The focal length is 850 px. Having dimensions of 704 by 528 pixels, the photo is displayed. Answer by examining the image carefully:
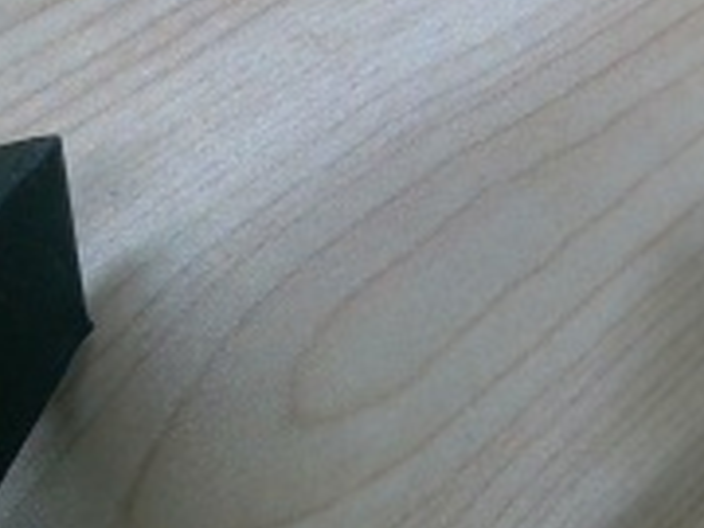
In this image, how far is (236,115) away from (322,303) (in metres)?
0.029

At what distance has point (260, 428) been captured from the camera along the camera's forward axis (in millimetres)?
104

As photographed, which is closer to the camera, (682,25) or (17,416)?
(17,416)

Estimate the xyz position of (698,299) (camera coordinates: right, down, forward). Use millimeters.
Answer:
(44, 4, 107)

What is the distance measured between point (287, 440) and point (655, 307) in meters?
0.049

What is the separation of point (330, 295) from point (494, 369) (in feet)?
0.073

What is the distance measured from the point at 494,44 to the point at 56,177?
62 millimetres

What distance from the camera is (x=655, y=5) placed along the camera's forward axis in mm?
120

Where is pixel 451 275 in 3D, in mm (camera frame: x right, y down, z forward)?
(13, 1, 108)

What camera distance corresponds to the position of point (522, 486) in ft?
0.334

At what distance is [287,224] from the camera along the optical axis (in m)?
0.111

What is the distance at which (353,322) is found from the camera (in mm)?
107

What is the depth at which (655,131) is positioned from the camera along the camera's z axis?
113 millimetres

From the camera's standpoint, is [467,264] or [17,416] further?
[467,264]

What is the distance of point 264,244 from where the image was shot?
0.110 m

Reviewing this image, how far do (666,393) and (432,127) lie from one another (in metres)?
0.045

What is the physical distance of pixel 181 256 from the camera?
4.31 inches

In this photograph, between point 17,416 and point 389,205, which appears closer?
point 17,416

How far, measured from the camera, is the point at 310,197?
112mm

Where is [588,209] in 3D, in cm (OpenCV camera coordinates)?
(3.1, -0.7, 11.0)

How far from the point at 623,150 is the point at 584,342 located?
0.027 m
